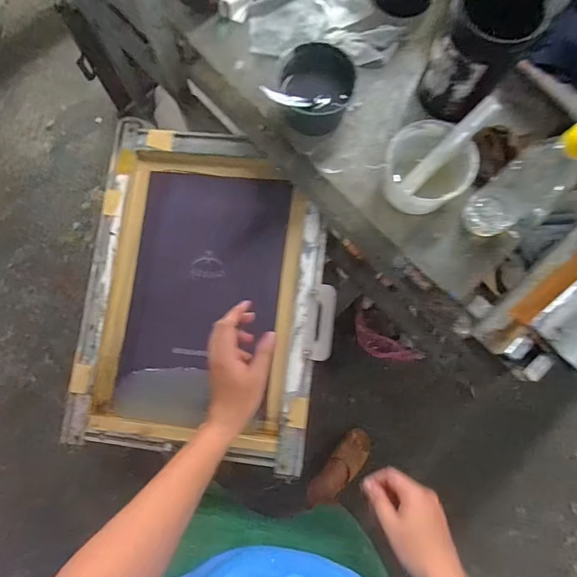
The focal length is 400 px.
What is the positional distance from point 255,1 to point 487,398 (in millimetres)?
1230

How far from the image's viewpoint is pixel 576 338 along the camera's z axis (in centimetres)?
50.0

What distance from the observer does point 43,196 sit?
139.5cm

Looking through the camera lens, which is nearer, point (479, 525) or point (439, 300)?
point (439, 300)

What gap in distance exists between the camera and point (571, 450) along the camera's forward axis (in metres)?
1.265

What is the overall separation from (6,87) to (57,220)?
495mm

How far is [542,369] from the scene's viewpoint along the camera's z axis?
504mm

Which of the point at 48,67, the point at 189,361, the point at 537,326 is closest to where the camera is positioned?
the point at 537,326

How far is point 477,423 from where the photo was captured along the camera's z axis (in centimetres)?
126.1

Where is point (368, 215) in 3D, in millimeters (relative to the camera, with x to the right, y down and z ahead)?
(117, -106, 580)

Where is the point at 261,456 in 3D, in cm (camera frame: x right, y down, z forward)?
(-4.4, 27.1, 64.3)

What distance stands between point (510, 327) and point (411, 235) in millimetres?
180

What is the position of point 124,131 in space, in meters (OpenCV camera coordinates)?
(-0.291, -0.278, 0.708)

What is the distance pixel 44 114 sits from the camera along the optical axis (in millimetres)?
1439

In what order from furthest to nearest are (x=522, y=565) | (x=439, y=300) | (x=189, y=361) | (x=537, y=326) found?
(x=522, y=565), (x=189, y=361), (x=439, y=300), (x=537, y=326)

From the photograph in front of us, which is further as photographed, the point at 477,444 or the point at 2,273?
the point at 2,273

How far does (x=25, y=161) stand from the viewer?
145.9 cm

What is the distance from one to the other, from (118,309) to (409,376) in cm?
96.5

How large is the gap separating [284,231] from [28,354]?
1.152 metres

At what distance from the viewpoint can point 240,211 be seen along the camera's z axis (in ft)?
2.301

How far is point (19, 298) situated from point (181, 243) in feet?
3.370

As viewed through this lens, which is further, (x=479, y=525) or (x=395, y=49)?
(x=479, y=525)

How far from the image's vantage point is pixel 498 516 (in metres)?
1.231
